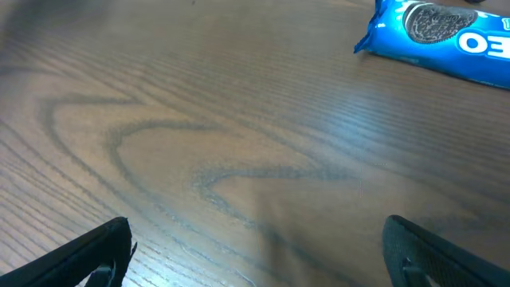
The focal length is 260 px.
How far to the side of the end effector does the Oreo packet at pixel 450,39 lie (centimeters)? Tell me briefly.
Close to 14 cm right.
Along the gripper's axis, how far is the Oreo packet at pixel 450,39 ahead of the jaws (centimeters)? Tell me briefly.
About 13 cm, forward only.
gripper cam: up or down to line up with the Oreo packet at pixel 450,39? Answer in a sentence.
Go up to aim at the Oreo packet at pixel 450,39.
